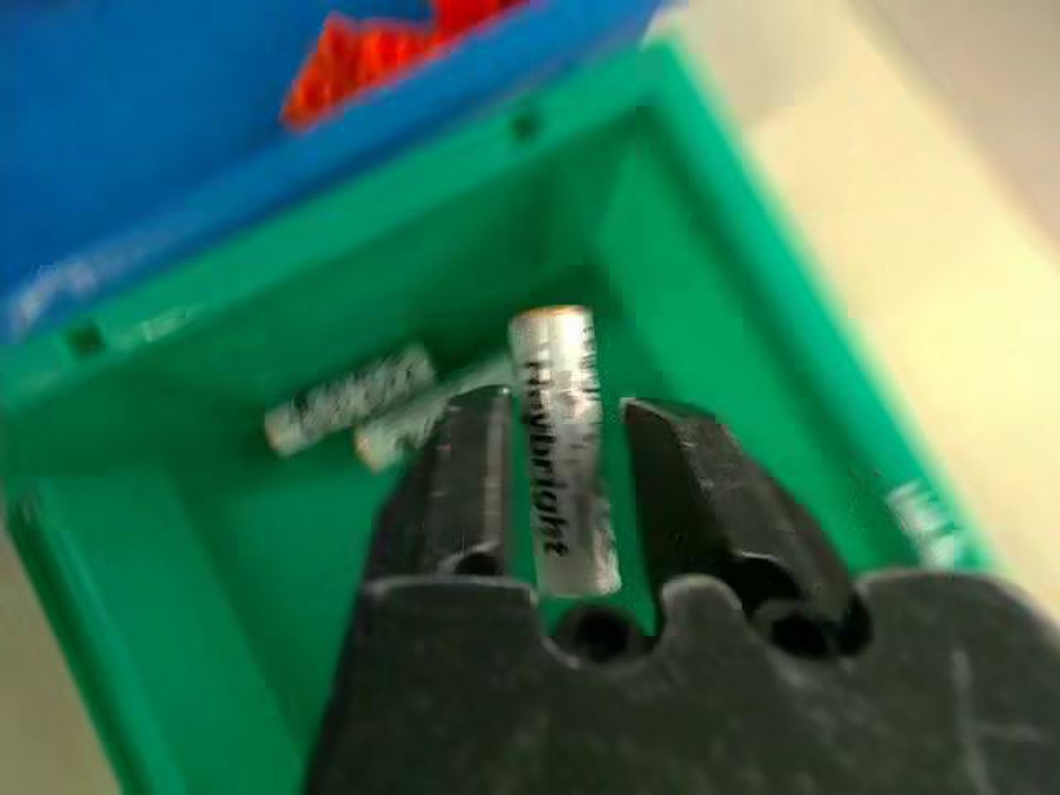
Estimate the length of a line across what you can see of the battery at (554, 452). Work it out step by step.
True span ~ 1.3 cm
Edges: (529, 455), (599, 448)
Span in the image = sqrt((599 - 529)**2 + (455 - 448)**2) = 70 px
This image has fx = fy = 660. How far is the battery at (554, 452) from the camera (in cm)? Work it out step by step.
Depth = focal length * true span / span in the image = 660 * 1.3 / 70 = 12.3 cm
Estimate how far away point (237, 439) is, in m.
0.19
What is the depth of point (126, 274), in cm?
13.1
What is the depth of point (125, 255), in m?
0.13
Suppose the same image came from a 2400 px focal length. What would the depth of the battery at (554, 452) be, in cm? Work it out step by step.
Depth = focal length * true span / span in the image = 2400 * 1.3 / 70 = 44.6 cm
